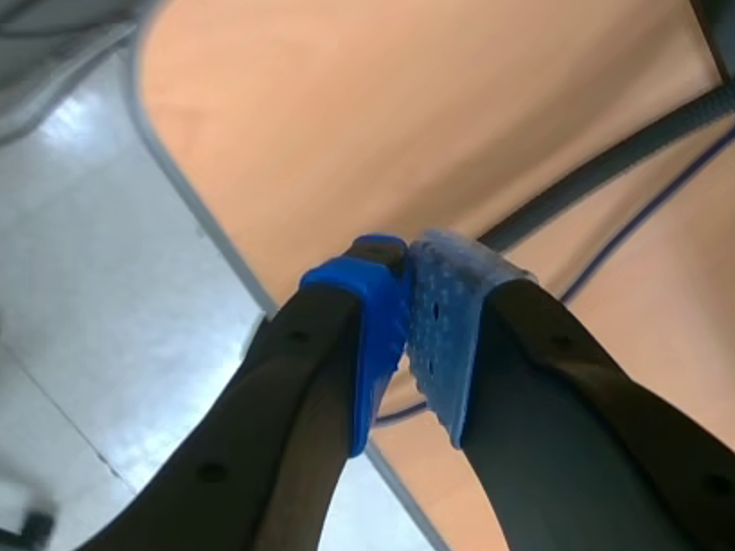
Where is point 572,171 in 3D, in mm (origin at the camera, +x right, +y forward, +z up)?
(98, 339, 50)

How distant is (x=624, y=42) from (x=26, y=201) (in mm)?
947

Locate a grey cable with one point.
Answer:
(662,144)

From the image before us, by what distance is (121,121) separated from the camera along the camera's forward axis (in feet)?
3.26

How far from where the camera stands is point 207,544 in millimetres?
60

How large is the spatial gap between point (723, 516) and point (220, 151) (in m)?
0.29

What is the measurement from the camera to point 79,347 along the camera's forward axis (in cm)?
112.5

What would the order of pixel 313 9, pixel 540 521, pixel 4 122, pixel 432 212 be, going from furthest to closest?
pixel 4 122 > pixel 432 212 > pixel 313 9 > pixel 540 521

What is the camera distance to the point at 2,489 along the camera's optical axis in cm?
122.0

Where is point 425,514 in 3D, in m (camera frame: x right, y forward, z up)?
(0.033, 0.412, -0.136)

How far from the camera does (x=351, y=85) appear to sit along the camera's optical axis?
1.038 ft

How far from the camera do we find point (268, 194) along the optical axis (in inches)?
13.10

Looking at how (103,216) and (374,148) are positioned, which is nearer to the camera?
(374,148)

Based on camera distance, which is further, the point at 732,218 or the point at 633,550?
the point at 732,218

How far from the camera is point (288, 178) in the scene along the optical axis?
1.084ft

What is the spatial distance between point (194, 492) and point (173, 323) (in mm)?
1094

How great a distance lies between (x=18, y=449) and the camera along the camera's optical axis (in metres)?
1.19

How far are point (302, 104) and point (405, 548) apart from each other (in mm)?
1156
